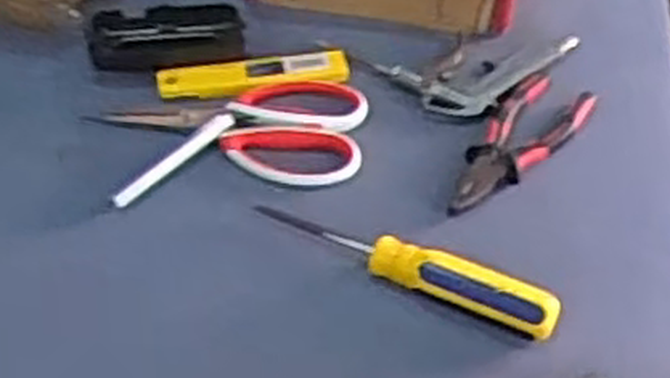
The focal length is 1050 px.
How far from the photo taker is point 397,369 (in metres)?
0.596

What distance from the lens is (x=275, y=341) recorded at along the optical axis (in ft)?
2.001

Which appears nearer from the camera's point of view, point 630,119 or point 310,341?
point 310,341

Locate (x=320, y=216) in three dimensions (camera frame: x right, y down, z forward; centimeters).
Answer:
(-0.9, 1.7, 66.4)

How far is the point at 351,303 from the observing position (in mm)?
624

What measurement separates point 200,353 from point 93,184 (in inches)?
5.71

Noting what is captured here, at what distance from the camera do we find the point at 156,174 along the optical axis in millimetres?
684

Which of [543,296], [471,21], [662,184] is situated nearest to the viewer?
[543,296]

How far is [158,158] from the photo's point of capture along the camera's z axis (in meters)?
0.698

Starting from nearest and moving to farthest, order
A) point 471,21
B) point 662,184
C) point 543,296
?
point 543,296
point 662,184
point 471,21

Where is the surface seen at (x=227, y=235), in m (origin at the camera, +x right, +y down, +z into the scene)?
(-0.067, 0.029, 0.655)

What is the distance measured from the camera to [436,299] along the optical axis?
0.626 metres

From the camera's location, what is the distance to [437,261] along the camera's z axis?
0.619 metres

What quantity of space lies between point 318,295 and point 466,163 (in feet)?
0.477

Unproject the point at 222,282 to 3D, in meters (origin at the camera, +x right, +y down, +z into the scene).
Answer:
(-0.069, 0.057, 0.635)

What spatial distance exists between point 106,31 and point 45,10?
5.7 cm

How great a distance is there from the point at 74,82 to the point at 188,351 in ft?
0.812

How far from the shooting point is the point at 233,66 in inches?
29.91

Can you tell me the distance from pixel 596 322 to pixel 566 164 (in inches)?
5.23

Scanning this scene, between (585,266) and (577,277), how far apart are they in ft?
0.042

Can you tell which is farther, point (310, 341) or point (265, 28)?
point (265, 28)

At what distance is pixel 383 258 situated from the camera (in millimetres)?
626

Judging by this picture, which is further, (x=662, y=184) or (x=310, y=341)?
(x=662, y=184)
